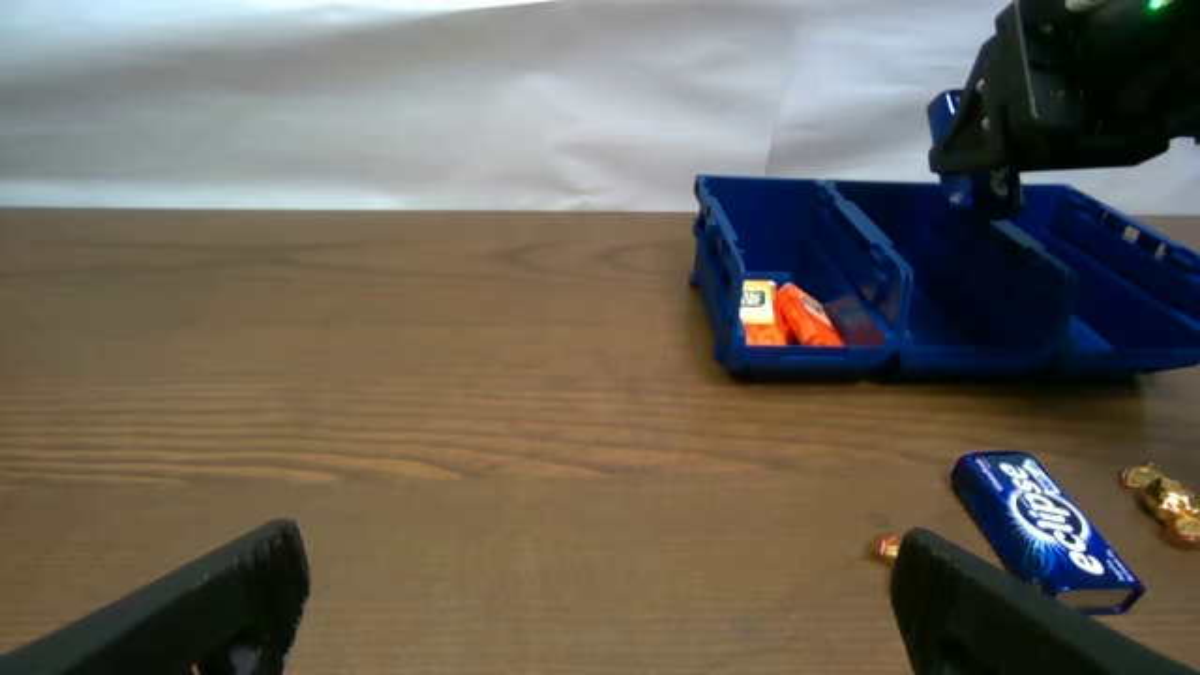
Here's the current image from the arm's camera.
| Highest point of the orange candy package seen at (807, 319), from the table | 3.7 cm. |
